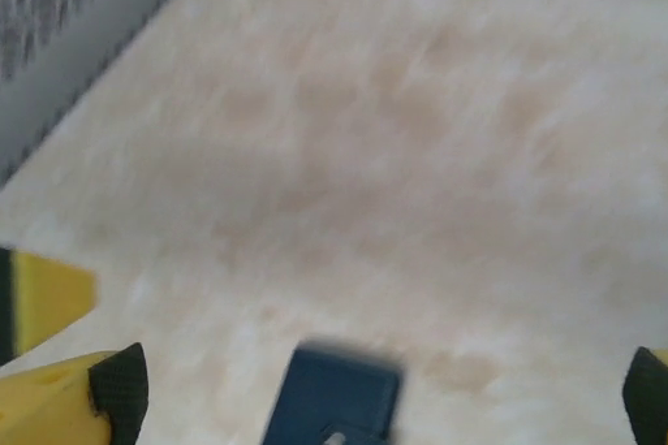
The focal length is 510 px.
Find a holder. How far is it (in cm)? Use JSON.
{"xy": [328, 419], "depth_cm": 30.9}
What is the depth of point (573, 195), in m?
0.366
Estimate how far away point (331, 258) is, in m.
0.389
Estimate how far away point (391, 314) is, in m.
0.353
